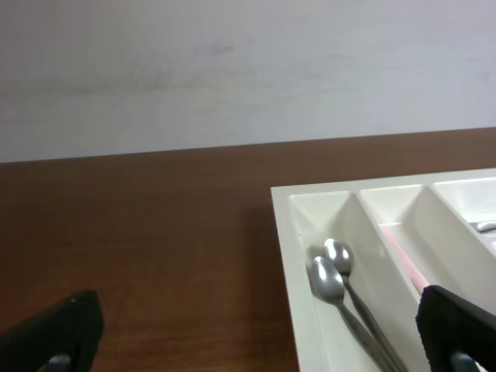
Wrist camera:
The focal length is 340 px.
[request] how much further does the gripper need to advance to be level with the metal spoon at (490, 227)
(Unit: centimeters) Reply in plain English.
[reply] Only counting the approach direction, the metal spoon at (490, 227) is forward of the fingertip plane by 25 cm.
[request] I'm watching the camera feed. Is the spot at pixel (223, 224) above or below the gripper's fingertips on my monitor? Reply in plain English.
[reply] In the camera image, the spot at pixel (223, 224) is above the gripper's fingertips.
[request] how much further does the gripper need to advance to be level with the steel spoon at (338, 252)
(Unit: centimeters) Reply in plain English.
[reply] Only counting the approach direction, the steel spoon at (338, 252) is forward of the fingertip plane by 19 cm.
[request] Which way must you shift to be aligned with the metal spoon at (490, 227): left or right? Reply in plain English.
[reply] Aligning the TCP with the metal spoon at (490, 227) requires a shift to the right.
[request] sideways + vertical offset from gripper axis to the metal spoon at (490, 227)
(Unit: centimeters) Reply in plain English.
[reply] To center the metal spoon at (490, 227) on the tool axis, the gripper moves 26 cm to the right and 13 cm down.
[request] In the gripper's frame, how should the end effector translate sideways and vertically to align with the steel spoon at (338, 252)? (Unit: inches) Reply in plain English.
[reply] The sideways and vertical offset from the gripper's axis to the steel spoon at (338, 252) is 3 in to the right and 5 in down.
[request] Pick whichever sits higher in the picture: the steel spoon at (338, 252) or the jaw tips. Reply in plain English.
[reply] The steel spoon at (338, 252) is higher in the picture.
